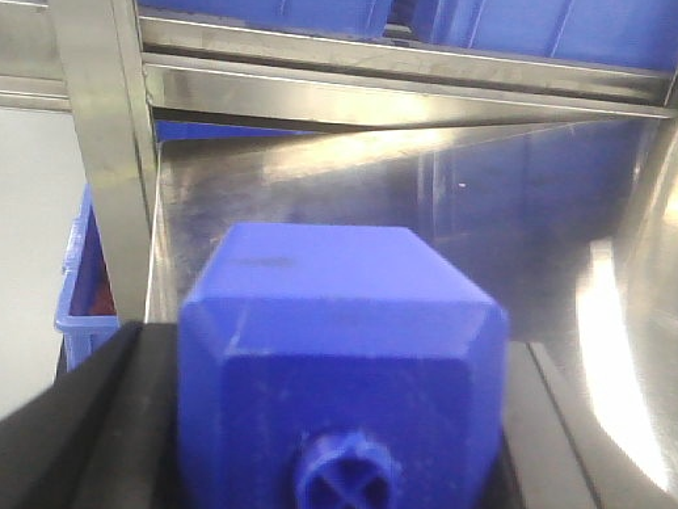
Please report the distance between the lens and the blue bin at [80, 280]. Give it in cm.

88.0 centimeters.

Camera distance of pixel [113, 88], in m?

0.550 meters.

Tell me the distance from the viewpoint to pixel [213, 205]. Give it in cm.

51.5 centimeters.

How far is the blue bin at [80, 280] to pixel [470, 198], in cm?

57.5 centimeters.

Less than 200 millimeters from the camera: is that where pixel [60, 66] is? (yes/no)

No.

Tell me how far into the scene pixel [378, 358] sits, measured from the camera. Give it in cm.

7.3 centimeters.

